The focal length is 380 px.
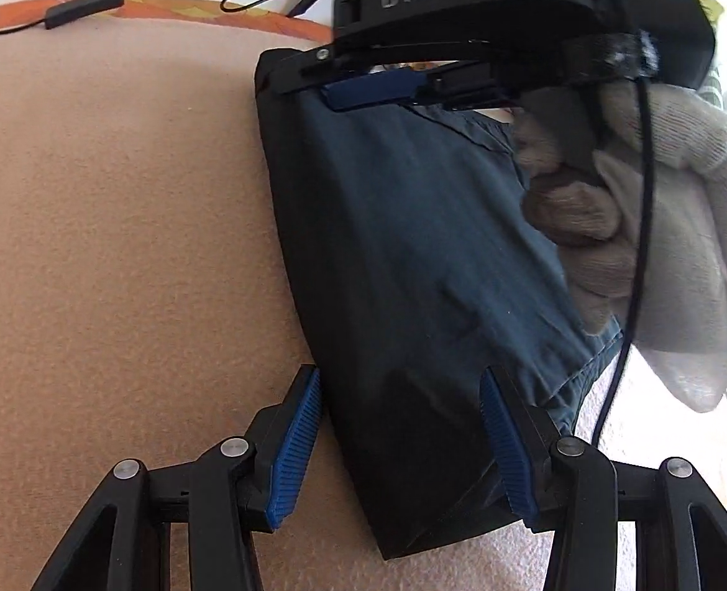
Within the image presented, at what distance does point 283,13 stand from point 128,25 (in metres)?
0.195

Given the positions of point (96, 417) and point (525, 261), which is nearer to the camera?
point (96, 417)

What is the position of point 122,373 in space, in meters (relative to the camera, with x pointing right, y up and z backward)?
(-0.073, -0.024, -0.096)

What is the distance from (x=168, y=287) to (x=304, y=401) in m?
0.062

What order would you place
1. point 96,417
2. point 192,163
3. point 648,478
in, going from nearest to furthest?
point 648,478 → point 96,417 → point 192,163

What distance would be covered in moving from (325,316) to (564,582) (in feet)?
0.375

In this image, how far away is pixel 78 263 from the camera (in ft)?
0.347

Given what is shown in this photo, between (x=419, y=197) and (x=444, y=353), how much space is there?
3.82 inches

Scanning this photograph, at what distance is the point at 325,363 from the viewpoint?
13.1cm

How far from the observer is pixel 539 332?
18.5 cm

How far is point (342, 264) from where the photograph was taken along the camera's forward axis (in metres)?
0.153

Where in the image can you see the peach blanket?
[69, 235]

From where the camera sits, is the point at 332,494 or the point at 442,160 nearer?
the point at 332,494

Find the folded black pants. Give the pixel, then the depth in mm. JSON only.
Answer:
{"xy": [411, 266], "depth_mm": 172}

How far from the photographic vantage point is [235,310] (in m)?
0.128

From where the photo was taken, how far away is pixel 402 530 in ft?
0.334

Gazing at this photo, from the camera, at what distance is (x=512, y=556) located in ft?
0.369

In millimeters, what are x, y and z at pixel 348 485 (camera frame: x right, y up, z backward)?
(-6, -60, -112)

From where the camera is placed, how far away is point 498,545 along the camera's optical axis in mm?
114
